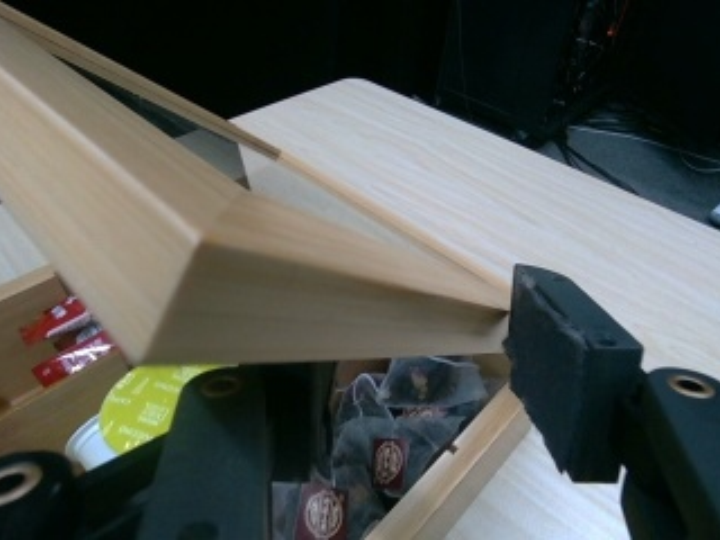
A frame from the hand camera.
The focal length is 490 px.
Looking at this photo, what's the depth of point (x=428, y=41)?
Options: 111 centimetres | 169 centimetres
169 centimetres
please estimate depth for point (x=365, y=30)
Options: 165 centimetres | 79 centimetres
165 centimetres
Between point (x=534, y=489) and point (x=39, y=462), what's closest to the camera?
Options: point (x=534, y=489) | point (x=39, y=462)
point (x=39, y=462)
Looking at this photo, what's the depth of point (x=622, y=394)?
Options: 14 centimetres | 28 centimetres | 7 centimetres | 56 centimetres
7 centimetres
depth from camera for point (x=226, y=417)
Options: 9 centimetres | 14 centimetres | 6 centimetres
6 centimetres
Please tell me the depth of point (x=28, y=462) as seen from the camera.
Options: 6 centimetres | 9 centimetres
6 centimetres
Find the distance between point (x=622, y=394) and point (x=39, y=462).
Options: 8 centimetres | 4 centimetres | 2 centimetres
8 centimetres
